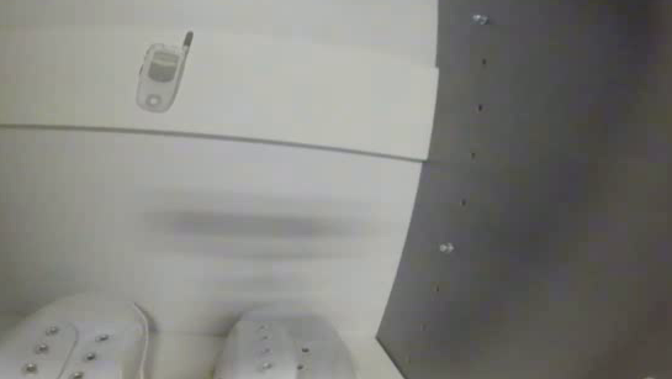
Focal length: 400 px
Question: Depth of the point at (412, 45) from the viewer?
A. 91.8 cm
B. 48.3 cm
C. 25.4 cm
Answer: C

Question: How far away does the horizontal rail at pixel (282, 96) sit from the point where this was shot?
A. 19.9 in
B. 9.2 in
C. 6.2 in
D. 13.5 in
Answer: B

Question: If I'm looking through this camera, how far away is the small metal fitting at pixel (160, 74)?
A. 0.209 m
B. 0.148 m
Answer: A

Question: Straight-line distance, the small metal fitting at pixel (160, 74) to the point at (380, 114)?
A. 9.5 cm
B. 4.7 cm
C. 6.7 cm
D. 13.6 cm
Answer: D

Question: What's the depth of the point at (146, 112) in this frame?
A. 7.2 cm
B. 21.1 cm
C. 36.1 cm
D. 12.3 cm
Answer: B

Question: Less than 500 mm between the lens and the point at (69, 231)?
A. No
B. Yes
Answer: B

